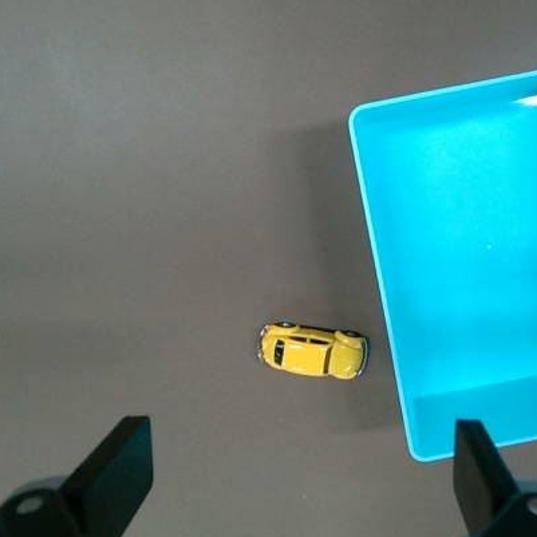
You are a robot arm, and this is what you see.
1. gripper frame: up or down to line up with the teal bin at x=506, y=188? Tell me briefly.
Go up.
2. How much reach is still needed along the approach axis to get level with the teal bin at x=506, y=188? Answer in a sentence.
In the pointing direction, the distance still to close between the jaws and the teal bin at x=506, y=188 is 0.361m.
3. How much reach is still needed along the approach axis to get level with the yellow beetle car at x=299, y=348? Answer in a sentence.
In the pointing direction, the distance still to close between the jaws and the yellow beetle car at x=299, y=348 is 0.346m.
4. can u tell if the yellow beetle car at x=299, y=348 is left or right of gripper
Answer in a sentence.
To bring the tool in line with the yellow beetle car at x=299, y=348, nudge it left.
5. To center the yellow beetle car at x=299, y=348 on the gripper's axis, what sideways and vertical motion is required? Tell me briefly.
Move the gripper 0.028m to the left and 0.086m down.
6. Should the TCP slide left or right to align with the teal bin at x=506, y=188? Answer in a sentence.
To line up with the teal bin at x=506, y=188, the gripper must shift right.
